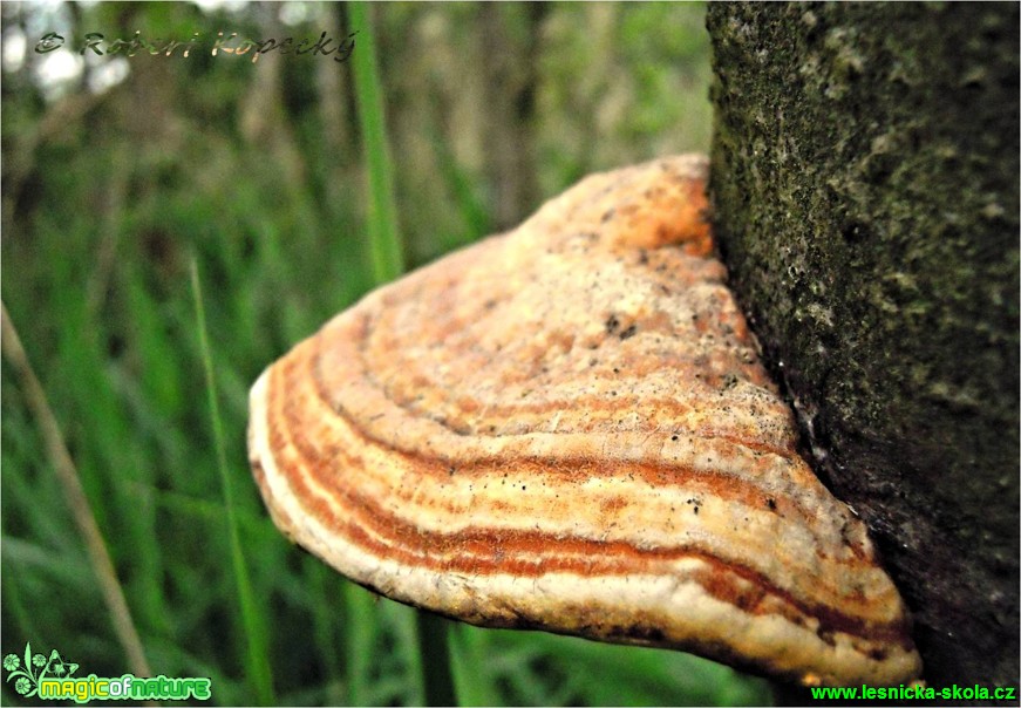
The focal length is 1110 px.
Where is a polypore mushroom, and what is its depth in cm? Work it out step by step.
Pixel: (577, 447)
Edges: (310, 339), (905, 611)
Size in pixels = √((905 - 310)² + (611 - 339)²) = 654 px
Physical size ≈ 10.5 cm
Distance from the camera = focal length × physical size / size in pixels = 1110 × 10.5 / 654 = 17.8 cm
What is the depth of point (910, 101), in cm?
14.6
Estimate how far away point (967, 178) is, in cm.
14.4
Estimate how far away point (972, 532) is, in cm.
15.6
